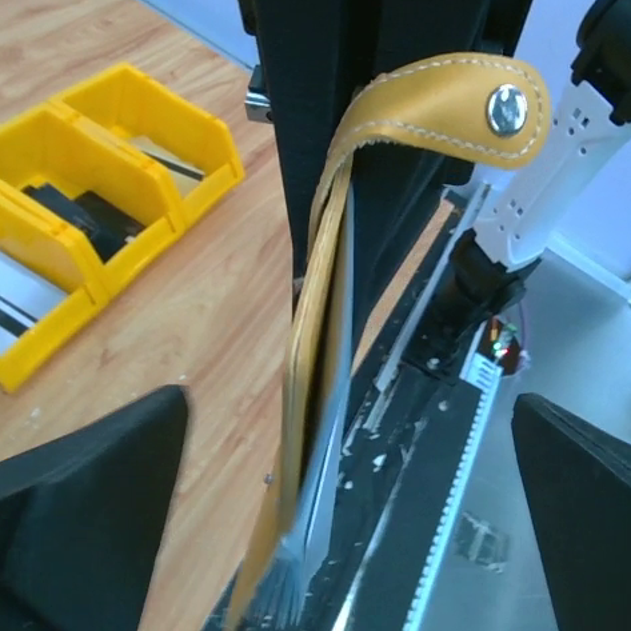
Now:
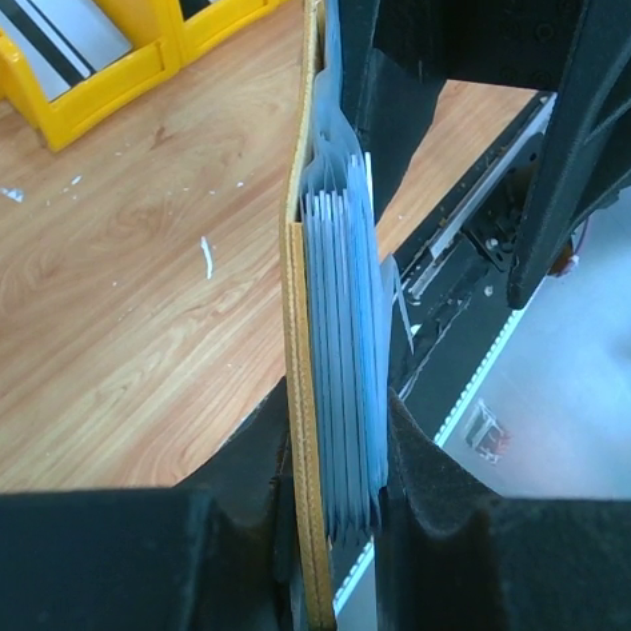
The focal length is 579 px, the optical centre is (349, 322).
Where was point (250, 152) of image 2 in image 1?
[186, 349]
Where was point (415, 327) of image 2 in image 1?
[379, 458]
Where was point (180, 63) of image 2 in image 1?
[108, 295]
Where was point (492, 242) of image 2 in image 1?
[433, 361]
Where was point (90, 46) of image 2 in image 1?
[31, 302]
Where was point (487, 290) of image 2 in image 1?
[441, 405]
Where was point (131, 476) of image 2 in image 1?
out of view
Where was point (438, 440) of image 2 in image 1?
[432, 563]
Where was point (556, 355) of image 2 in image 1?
hidden
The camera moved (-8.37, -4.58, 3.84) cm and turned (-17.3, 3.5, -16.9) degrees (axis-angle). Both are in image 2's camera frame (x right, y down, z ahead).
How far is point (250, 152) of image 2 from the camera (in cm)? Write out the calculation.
In image 1: (186, 349)
Lens distortion: small
With the camera's turn undone = (186, 349) rotated by (17.3, -3.5, 16.9) degrees = (165, 114)
Shift in x = 165 - 250 = -85 px
Pixels from centre = 165 - 349 = -184 px
Depth = (focal length * move right - pixels from centre * move ahead) / shift = (579 * (-8.37) - (-184) * 3.84) / (-85) = (-4846.23 - (-706.56)) / (-85) = -4139.67 / (-85) = 48.7 cm
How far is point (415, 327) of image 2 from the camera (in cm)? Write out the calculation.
In image 1: (379, 458)
Lens distortion: small
With the camera's turn undone = (379, 458) rotated by (17.3, -3.5, 16.9) degrees = (329, 281)
Shift in x = 329 - 415 = -86 px
Pixels from centre = 329 - 349 = -20 px
Depth = (focal length * move right - pixels from centre * move ahead) / shift = (579 * (-8.37) - (-20) * 3.84) / (-86) = (-4846.23 - (-76.8)) / (-86) = -4769.43 / (-86) = 55.5 cm
